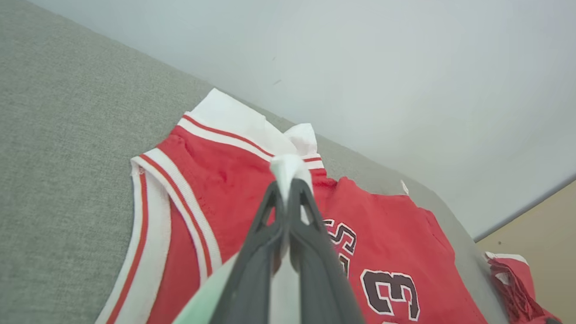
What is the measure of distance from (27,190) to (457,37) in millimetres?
725

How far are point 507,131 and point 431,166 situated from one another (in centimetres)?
23.3

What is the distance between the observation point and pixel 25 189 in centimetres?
14.7

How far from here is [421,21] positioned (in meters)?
0.561

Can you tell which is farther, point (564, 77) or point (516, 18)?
point (564, 77)

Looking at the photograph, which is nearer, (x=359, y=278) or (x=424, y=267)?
(x=359, y=278)

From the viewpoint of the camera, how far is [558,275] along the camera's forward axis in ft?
3.149

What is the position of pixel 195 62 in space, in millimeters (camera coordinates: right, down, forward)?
(-165, -177, 509)

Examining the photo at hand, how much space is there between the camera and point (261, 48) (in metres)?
0.523

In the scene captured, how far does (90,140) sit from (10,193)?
0.063 m

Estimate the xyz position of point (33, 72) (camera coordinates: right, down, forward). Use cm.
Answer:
(-19.3, -6.8, 20.6)

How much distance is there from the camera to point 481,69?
66.7cm

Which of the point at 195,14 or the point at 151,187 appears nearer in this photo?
the point at 151,187

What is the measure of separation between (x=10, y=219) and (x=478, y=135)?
0.970m

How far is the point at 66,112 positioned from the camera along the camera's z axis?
19.8 centimetres

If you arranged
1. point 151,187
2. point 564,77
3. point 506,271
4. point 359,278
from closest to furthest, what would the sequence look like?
point 151,187
point 359,278
point 506,271
point 564,77

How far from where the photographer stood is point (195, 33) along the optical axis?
18.85 inches

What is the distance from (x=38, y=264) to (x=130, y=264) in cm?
4.2

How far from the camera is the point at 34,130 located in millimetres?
173

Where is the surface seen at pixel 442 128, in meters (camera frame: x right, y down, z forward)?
(0.410, -0.087, 0.762)

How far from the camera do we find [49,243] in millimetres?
137

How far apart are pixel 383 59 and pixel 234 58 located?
11.95 inches

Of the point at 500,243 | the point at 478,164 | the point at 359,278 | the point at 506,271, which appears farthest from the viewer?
the point at 500,243
